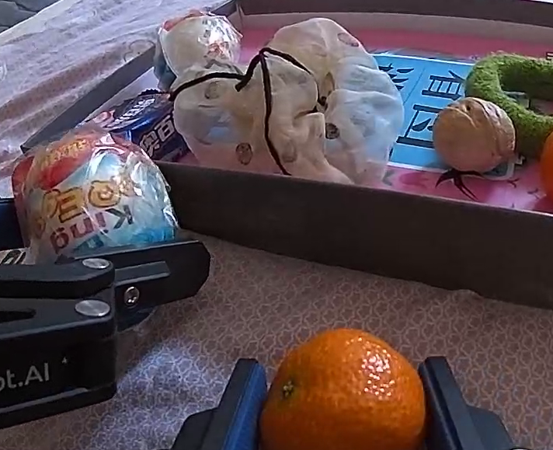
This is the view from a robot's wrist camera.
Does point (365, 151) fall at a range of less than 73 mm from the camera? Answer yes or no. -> No.
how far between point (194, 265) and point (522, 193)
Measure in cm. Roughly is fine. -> 12 cm.
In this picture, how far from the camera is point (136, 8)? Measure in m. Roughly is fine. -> 0.50 m.
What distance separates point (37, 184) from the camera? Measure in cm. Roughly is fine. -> 14 cm.
